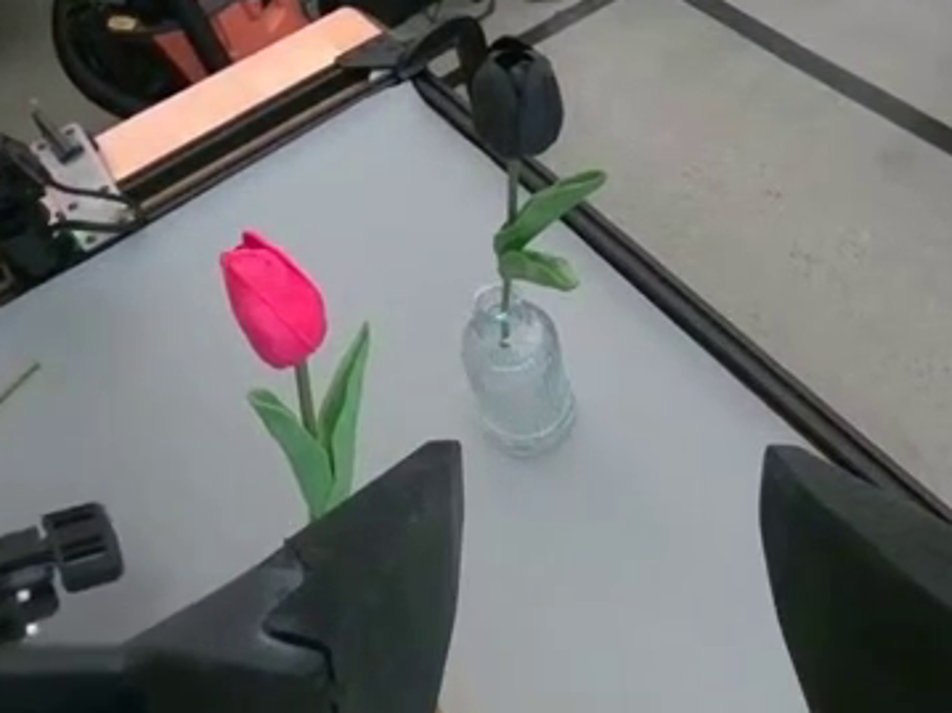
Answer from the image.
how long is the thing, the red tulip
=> The length of the red tulip is about 1.7 inches.
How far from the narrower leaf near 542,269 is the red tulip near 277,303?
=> The Euclidean distance from the red tulip near 277,303 to the narrower leaf near 542,269 measures 5.9 inches.
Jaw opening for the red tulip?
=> The breadth of the red tulip is about 1.0 inches.
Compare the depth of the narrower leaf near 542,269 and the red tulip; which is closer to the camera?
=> Between the narrower leaf near 542,269 and the red tulip, the one that comes first in depth is the red tulip.
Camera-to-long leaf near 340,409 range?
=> The camera is separated from the long leaf near 340,409 by 12.3 inches.
